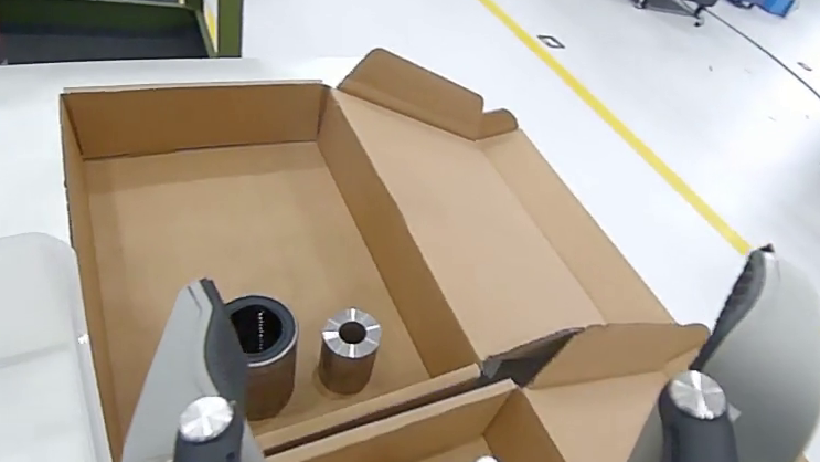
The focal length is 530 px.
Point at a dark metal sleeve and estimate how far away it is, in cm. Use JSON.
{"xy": [264, 359], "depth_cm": 30.8}
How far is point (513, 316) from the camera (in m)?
0.41
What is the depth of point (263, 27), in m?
1.80
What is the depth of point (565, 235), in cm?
57.8
